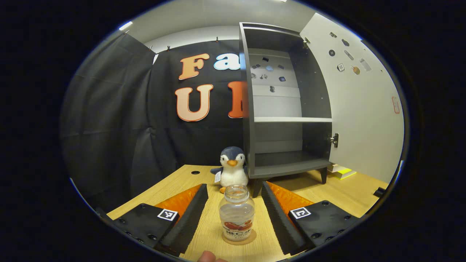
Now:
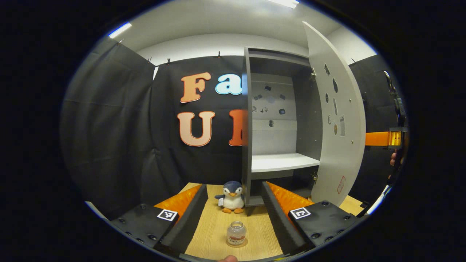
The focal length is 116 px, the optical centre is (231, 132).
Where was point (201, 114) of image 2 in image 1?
[199, 88]
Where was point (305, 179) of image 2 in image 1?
[317, 149]
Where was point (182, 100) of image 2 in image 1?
[180, 77]
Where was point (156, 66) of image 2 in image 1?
[156, 53]
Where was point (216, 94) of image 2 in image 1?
[214, 70]
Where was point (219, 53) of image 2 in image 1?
[217, 38]
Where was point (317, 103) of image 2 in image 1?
[315, 64]
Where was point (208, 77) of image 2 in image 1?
[206, 57]
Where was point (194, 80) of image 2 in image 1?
[193, 60]
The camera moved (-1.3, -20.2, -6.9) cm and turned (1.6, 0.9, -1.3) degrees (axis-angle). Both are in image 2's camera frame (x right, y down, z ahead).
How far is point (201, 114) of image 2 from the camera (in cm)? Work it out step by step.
Match in image 1: (199, 88)
Lens distortion: too large to triangulate
Estimated depth ≈ 90.1 cm
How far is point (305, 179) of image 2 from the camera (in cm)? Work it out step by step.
Match in image 1: (317, 149)
Lens distortion: too large to triangulate
Estimated depth ≈ 52.2 cm
